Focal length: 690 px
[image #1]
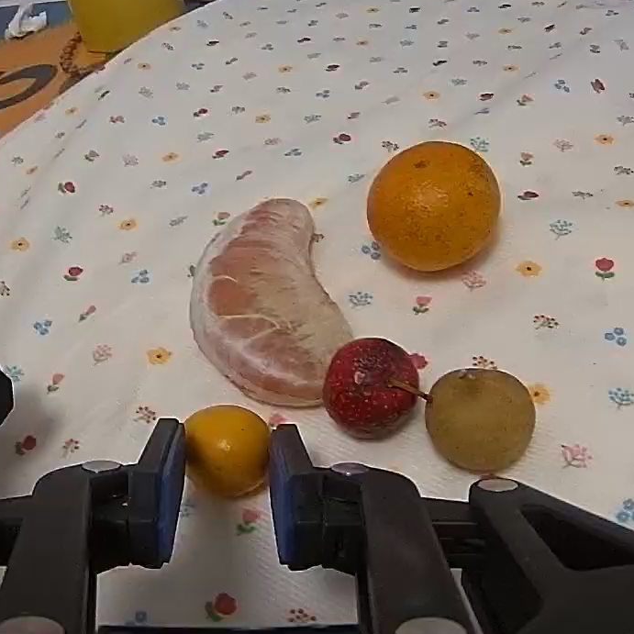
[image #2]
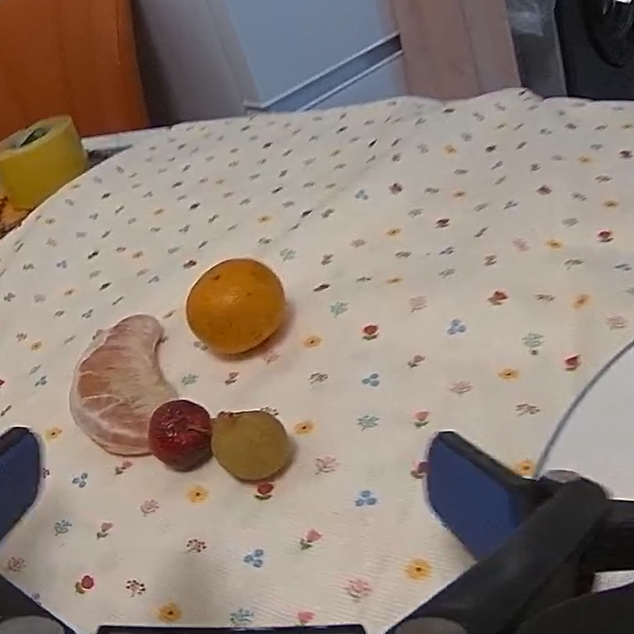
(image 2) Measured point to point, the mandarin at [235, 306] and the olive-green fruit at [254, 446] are 7.4 cm apart.
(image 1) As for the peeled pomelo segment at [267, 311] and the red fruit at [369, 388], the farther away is the peeled pomelo segment.
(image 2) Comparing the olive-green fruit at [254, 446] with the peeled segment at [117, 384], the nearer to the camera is the olive-green fruit.
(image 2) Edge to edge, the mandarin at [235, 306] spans 4.5 cm.
